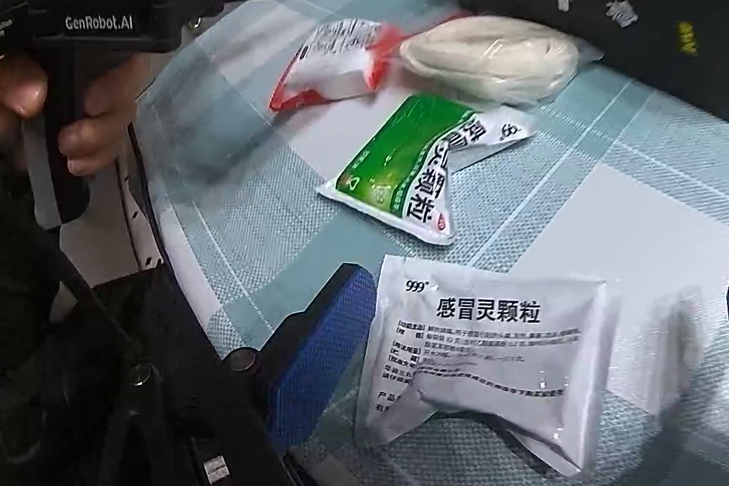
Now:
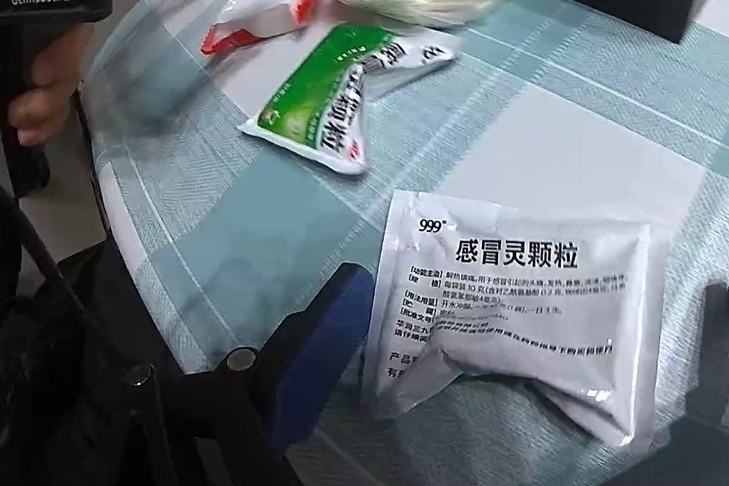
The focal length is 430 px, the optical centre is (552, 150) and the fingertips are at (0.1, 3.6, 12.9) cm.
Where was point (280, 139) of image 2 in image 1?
[362, 206]
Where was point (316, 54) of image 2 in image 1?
[393, 124]
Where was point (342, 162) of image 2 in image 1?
[428, 232]
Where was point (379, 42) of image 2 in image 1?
[460, 119]
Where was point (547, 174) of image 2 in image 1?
[620, 247]
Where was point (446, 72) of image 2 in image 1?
[522, 150]
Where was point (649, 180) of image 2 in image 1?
[707, 252]
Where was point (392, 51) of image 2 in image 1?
[473, 128]
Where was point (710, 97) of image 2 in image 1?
out of view
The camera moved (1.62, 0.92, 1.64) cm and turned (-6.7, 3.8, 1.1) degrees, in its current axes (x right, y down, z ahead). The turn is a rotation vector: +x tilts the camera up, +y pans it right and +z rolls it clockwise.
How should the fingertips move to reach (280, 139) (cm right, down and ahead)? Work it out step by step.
In image 1: (362, 206)
Lens distortion: too large to triangulate
Depth by eye ≈ 13.5 cm
Right of the camera ≈ -10.0 cm
Down from the camera ≈ -0.4 cm
Offset = (right, down, depth) − fingertips = (-10.0, -0.4, 13.5) − (0.1, 3.6, 12.9) = (-10.1, -4.0, 0.6) cm
Between the fingers? no
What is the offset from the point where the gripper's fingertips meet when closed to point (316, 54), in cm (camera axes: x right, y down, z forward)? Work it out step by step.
In image 1: (393, 124)
Lens distortion: too large to triangulate
Depth by eye ≈ 15.6 cm
Right of the camera ≈ -9.8 cm
Down from the camera ≈ -4.0 cm
Offset = (right, down, depth) − fingertips = (-9.8, -4.0, 15.6) − (0.1, 3.6, 12.9) = (-9.9, -7.6, 2.7) cm
Between the fingers? no
